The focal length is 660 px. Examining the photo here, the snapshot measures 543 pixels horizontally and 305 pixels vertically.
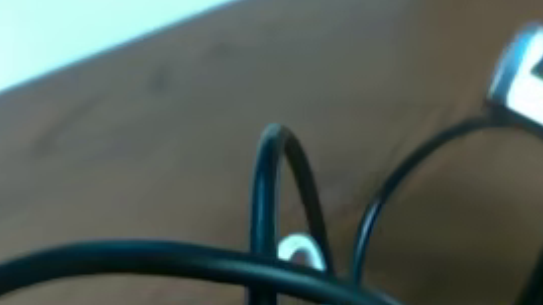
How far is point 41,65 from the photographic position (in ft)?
2.120

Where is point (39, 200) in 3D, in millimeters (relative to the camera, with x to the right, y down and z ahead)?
(-185, 38, 522)

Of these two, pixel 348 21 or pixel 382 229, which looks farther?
pixel 348 21

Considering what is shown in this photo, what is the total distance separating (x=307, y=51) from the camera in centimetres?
71.0

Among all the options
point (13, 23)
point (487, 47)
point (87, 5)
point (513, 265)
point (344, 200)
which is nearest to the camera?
point (513, 265)

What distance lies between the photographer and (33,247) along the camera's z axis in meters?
0.485

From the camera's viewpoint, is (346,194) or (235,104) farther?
(235,104)

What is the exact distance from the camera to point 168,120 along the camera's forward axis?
23.98 inches

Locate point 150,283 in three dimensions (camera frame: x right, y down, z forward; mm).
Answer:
(-85, 92, 466)

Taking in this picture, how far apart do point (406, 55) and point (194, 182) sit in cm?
29.8

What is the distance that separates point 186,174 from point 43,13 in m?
0.223

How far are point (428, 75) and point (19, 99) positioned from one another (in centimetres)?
41.2

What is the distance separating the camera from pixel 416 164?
1.836 feet

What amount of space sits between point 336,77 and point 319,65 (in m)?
0.026

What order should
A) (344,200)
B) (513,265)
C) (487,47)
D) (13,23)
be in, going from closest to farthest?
1. (513,265)
2. (344,200)
3. (13,23)
4. (487,47)

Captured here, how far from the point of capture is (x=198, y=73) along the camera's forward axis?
0.667 meters

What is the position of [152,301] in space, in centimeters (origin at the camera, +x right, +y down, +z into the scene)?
(-8.2, 10.2, 45.4)

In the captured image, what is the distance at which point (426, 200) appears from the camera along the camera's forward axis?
54.1 cm

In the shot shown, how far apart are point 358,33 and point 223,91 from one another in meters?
0.193

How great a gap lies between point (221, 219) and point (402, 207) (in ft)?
0.482

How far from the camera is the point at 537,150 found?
597 millimetres

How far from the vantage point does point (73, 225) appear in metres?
0.504

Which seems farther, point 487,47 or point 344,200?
point 487,47
